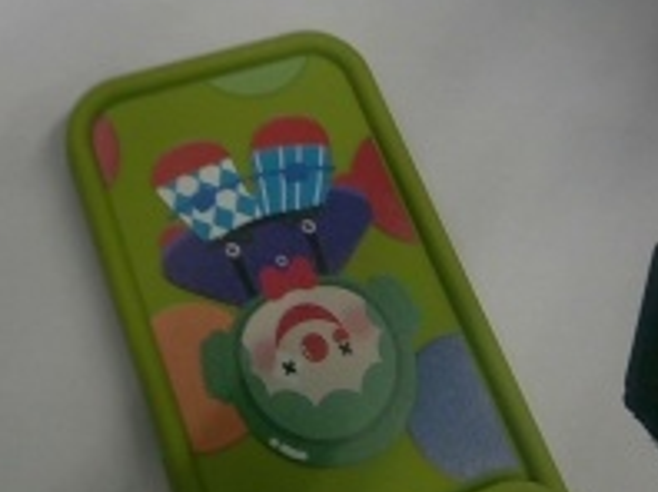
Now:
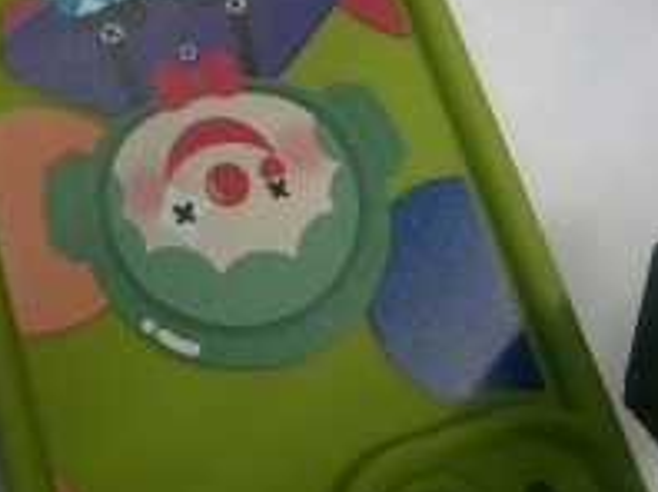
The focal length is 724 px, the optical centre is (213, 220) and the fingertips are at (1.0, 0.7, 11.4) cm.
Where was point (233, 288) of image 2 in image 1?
[324, 415]
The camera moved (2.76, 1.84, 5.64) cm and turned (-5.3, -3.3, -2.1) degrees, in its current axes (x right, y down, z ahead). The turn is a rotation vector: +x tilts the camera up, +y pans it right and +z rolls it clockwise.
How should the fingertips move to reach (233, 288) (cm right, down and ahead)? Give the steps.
Same point in image 1: (324, 415)
Lens distortion: small
Without the rotation = (324, 415) rotated by (5.3, 3.3, 2.1) degrees = (358, 351)
Disparity in x = 358 - 233 = 125 px
Pixels from centre = 358 - 213 = 145 px
Depth = (focal length * move right - pixels from centre * move ahead) / disparity = (724 * 2.76 - 145 * 5.64) / 125 = (1998.24 - 817.8) / 125 = 1180.44 / 125 = 9.4 cm
Right of the camera = (x - centre x) * depth / focal length = (233 - 213) * 9.4 / 724 = 0.3 cm
Down from the camera = (y - centre y) * depth / focal length = (288 - 220) * 9.4 / 724 = 0.9 cm
Offset = (right, down, depth) - fingertips = (0.3, 0.9, 9.4) - (1.0, 0.7, 11.4) = (-0.7, 0.2, -2.0) cm
Is that point where the fingertips would close? yes
